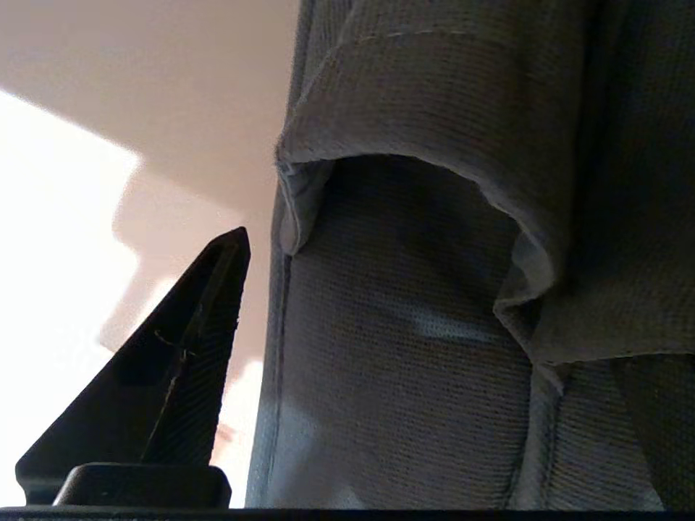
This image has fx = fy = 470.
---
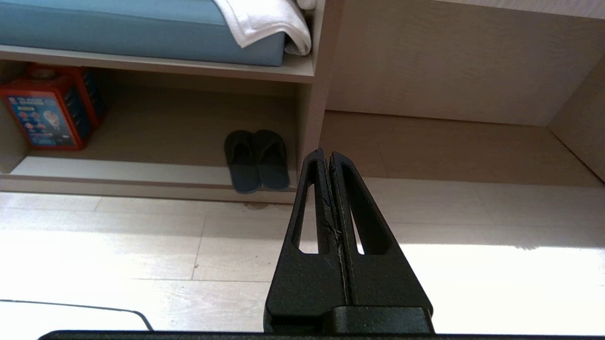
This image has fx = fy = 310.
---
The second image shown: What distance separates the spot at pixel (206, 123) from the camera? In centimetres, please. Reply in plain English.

The distance between the lens and the spot at pixel (206, 123) is 105.9cm.

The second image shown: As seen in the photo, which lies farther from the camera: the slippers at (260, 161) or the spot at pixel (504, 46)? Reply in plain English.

Between the slippers at (260, 161) and the spot at pixel (504, 46), the more distant from the lens is the spot at pixel (504, 46).

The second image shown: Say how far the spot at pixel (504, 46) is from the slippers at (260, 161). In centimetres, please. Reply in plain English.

distance from the spot at pixel (504, 46) to the slippers at (260, 161) is roughly 102.2cm

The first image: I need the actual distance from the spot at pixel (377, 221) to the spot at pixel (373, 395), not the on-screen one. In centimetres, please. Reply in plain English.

The straight-line distance between the spot at pixel (377, 221) and the spot at pixel (373, 395) is 4.2cm.

